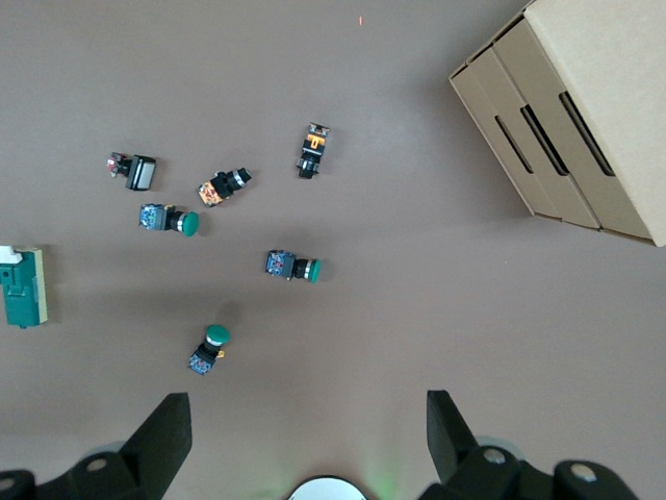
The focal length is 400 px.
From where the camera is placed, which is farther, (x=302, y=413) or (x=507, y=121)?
(x=302, y=413)

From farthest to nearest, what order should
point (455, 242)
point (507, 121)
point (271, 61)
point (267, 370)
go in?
point (267, 370), point (455, 242), point (271, 61), point (507, 121)

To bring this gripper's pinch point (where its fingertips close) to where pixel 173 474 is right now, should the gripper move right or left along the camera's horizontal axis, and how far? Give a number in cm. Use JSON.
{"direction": "left", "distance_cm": 4.3}

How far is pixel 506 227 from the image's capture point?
0.615m

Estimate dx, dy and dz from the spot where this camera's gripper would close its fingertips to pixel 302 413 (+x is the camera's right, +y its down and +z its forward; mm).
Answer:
(-46, 216, 523)

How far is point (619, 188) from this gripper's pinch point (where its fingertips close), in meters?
0.355

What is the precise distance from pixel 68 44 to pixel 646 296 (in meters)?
0.954

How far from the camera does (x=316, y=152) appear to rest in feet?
1.851

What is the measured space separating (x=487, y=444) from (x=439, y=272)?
1.061 feet

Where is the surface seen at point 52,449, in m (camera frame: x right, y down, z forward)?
(-0.506, 0.354, 0.714)

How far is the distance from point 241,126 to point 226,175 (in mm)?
77

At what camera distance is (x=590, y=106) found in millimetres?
341

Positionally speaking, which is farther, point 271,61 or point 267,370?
point 267,370

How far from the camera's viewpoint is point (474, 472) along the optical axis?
0.321 feet

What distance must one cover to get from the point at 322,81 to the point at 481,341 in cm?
47.3

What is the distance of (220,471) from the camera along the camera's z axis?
2.345 ft

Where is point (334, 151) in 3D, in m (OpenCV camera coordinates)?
(-0.001, -0.148, 0.597)

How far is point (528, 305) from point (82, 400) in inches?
30.21

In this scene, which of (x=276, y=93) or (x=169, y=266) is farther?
(x=169, y=266)

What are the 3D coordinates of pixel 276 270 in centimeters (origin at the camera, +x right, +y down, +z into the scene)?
(-8.9, 2.8, 60.5)

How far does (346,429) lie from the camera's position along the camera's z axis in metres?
0.692

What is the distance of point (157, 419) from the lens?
0.419 ft

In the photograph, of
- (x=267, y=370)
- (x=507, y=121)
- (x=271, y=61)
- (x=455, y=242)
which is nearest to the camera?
(x=507, y=121)

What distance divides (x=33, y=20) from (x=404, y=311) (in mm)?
691

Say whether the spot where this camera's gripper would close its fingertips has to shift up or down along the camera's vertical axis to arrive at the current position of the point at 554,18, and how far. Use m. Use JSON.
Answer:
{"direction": "up", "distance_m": 0.251}

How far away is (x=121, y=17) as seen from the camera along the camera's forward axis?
56.5cm

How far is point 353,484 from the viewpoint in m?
0.715
